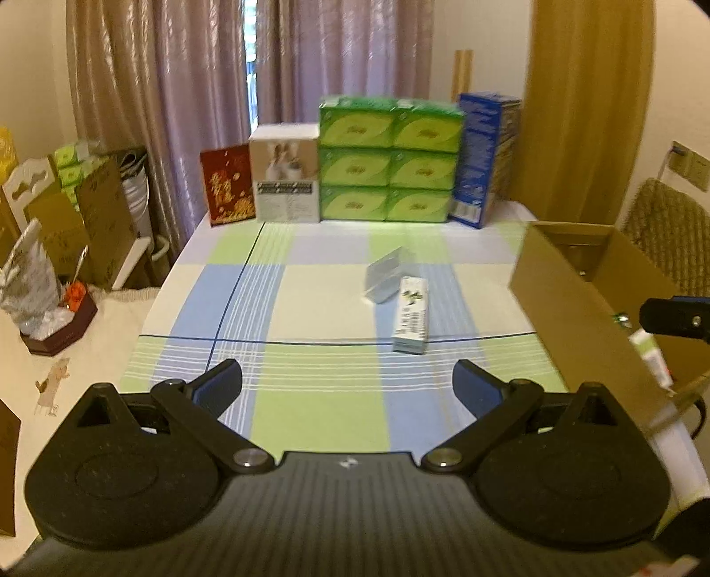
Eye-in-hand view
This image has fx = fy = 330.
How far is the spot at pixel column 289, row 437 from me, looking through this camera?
32.5 centimetres
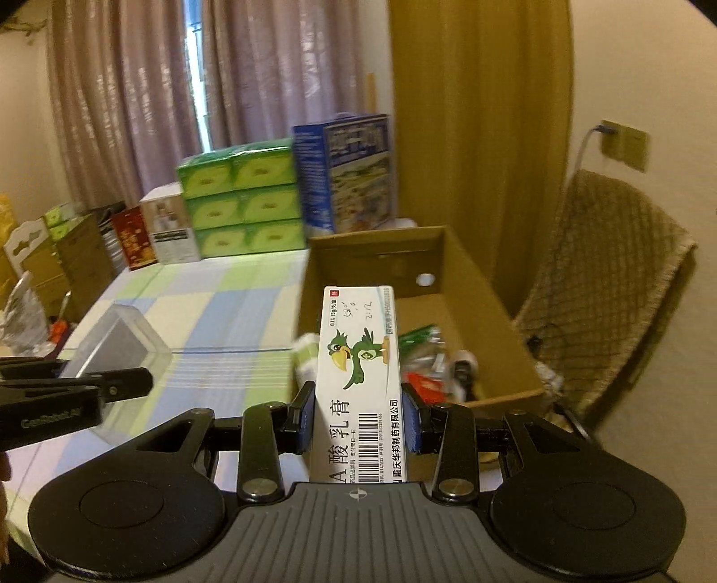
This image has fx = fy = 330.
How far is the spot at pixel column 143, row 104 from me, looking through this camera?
122.5 centimetres
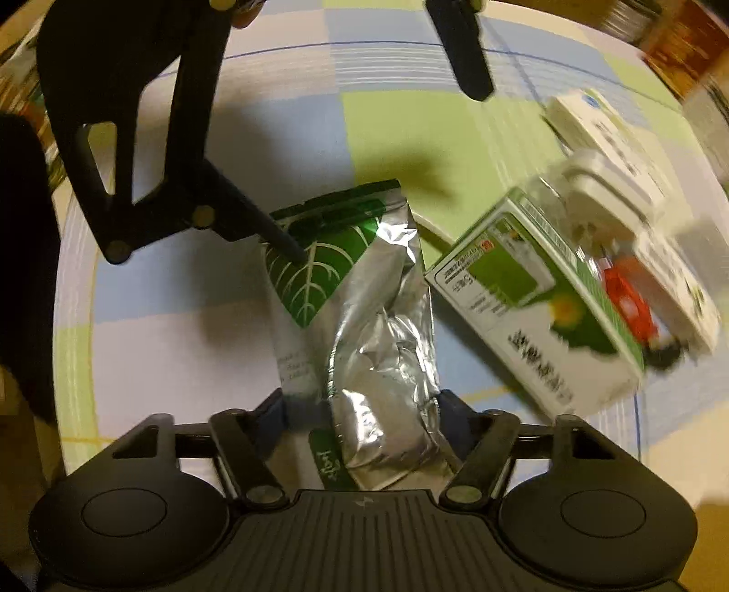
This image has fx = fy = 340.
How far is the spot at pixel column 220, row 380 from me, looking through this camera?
16.6 centimetres
